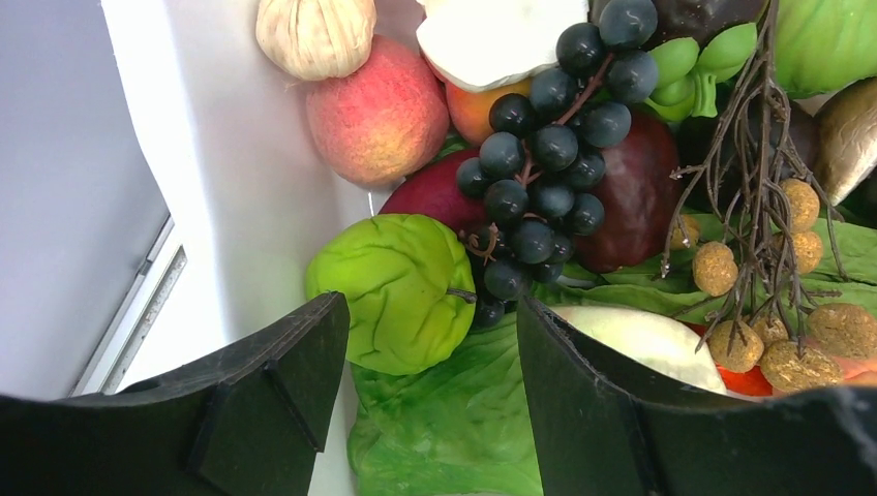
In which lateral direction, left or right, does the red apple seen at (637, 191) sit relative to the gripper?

right

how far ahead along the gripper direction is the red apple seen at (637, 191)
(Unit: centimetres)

6.3 centimetres

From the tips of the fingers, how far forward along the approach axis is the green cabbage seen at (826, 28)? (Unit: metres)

0.102 metres

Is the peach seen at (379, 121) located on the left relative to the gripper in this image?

yes

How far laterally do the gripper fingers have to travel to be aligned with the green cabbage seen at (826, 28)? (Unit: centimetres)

right: 15.6 centimetres

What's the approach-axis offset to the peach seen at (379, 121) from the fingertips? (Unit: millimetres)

89 millimetres

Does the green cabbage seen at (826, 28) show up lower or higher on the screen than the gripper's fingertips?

higher

